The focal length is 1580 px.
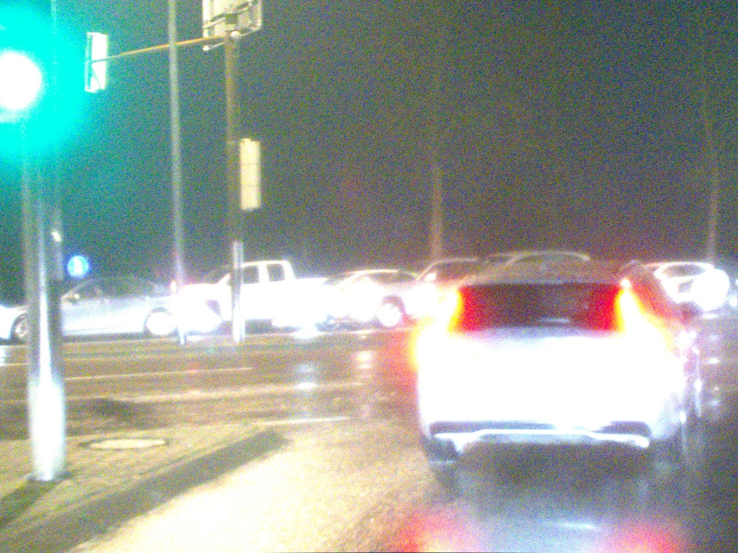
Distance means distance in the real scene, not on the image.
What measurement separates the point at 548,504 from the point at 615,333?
114cm

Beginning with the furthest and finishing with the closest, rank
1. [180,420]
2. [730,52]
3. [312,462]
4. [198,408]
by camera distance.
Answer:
[730,52]
[198,408]
[180,420]
[312,462]

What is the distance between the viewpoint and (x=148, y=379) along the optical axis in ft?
67.3

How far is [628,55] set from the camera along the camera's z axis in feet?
198

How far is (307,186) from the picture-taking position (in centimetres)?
5854

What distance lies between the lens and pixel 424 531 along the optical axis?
9096mm

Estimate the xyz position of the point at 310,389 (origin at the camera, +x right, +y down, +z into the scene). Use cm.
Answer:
(-67, 128, 1813)

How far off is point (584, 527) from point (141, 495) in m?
2.67

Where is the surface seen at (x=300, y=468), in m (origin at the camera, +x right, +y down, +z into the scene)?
(-0.49, 1.38, 11.45)

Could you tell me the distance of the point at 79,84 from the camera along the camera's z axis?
10.1 metres

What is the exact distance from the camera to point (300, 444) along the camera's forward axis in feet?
42.3

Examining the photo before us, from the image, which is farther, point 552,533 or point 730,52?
point 730,52

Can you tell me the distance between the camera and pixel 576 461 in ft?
32.8

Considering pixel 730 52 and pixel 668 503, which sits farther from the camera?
pixel 730 52

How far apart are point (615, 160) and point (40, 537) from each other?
54468mm

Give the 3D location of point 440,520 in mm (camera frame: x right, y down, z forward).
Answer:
(419, 1420, 9235)

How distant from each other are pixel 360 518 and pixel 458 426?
1.16 m

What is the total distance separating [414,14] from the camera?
46.2m

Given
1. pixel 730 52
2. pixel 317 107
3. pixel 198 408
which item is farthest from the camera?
pixel 317 107

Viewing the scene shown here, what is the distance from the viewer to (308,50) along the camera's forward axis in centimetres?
5881

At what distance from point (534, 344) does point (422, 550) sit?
6.87 ft

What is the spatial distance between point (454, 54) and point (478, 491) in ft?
123

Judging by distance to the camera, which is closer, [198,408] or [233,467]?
[233,467]
